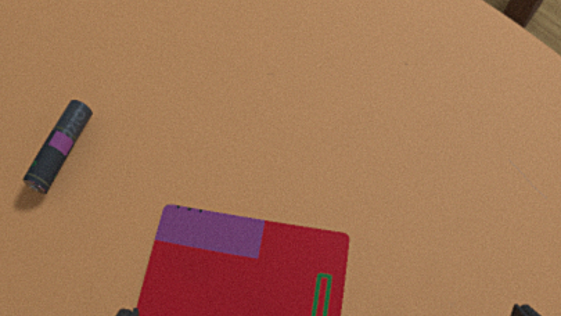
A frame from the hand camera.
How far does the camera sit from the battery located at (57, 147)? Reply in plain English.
The battery located at (57, 147) is at a depth of 19.8 centimetres.
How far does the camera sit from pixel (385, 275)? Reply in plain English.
Pixel (385, 275) is at a depth of 18.9 centimetres.
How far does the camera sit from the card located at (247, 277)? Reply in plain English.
The card located at (247, 277) is at a depth of 18.5 centimetres.
